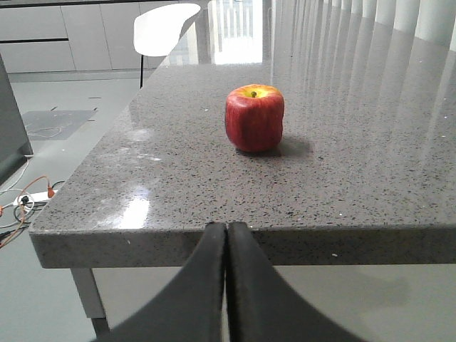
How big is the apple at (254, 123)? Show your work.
Actual span ≈ 7.5 cm
Edges: (254, 84), (254, 152)
Apparent span = 152 - 84 = 68 px
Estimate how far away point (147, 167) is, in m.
0.370
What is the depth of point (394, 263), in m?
0.286
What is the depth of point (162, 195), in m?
0.321
